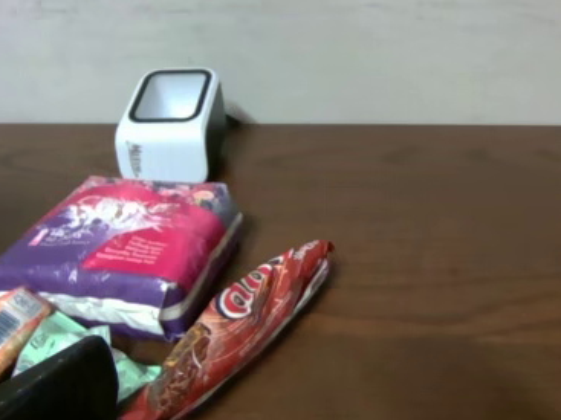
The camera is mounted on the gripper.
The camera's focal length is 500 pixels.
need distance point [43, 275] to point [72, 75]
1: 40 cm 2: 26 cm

1: 40 cm

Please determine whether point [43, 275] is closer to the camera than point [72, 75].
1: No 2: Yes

2: Yes

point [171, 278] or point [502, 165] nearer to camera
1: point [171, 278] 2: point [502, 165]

1: point [171, 278]

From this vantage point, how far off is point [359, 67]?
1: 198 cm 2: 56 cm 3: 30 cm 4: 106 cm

2: 56 cm

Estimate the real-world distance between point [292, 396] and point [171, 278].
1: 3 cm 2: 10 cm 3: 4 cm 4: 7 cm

2: 10 cm

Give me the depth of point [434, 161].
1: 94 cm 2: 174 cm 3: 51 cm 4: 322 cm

3: 51 cm

